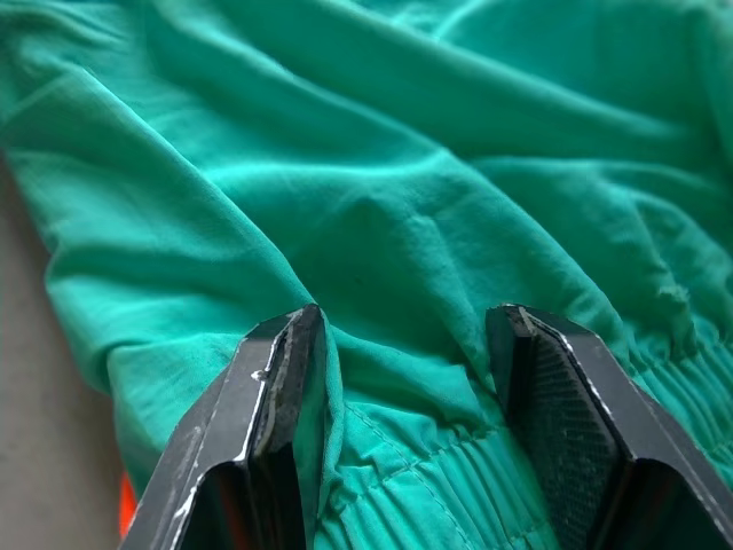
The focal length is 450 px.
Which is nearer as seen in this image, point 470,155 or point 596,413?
point 596,413

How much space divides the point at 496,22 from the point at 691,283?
82mm

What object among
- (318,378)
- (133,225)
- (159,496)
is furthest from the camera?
(133,225)

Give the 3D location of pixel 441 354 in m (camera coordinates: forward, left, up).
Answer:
(0.103, -0.017, -0.019)

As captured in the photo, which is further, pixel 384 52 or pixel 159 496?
pixel 384 52

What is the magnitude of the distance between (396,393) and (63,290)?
8.2cm

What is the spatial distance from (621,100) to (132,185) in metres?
0.126

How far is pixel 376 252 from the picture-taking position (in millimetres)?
103

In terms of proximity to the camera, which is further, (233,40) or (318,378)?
(233,40)

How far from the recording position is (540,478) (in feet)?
0.264

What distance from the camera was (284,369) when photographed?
0.072 m

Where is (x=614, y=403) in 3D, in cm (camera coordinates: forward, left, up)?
(6.4, -3.5, -1.9)

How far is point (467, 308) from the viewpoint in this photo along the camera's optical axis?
0.333ft

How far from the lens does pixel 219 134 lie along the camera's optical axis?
0.116 m

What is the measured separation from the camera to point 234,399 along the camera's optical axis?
6.6 cm

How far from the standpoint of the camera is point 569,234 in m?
0.109

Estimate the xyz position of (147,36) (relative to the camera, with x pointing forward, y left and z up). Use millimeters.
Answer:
(120, 60, 65)

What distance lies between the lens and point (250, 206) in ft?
0.350

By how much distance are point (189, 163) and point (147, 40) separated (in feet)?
0.141

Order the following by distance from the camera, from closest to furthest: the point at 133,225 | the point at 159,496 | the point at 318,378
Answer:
the point at 159,496
the point at 318,378
the point at 133,225

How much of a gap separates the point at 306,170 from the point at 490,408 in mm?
68

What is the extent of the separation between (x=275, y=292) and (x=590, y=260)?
0.075 metres

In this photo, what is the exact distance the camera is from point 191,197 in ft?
0.349
